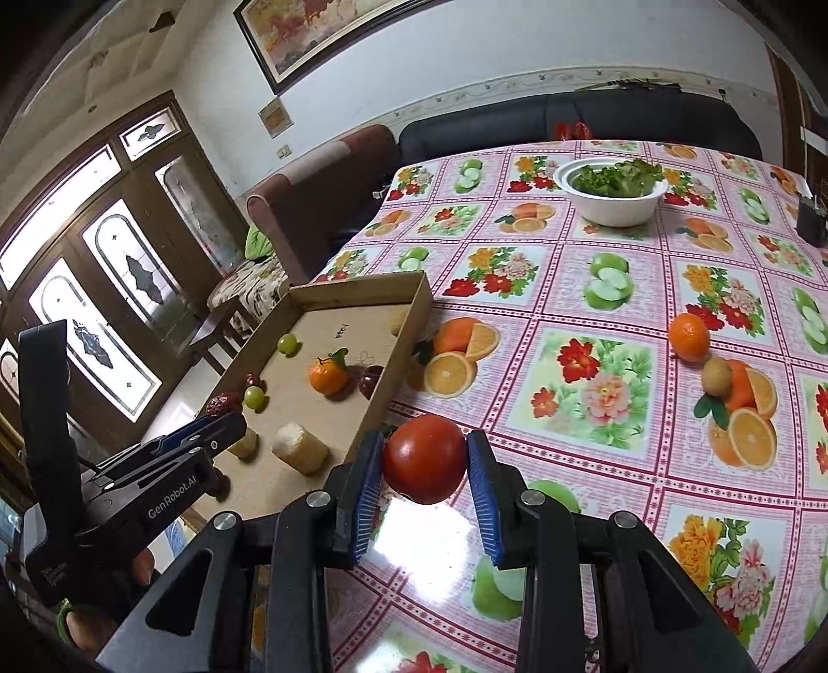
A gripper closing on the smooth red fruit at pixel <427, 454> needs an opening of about 3.0 centimetres.
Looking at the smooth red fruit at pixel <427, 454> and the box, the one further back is the box.
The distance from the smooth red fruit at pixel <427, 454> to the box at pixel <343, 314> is 29.3 centimetres.
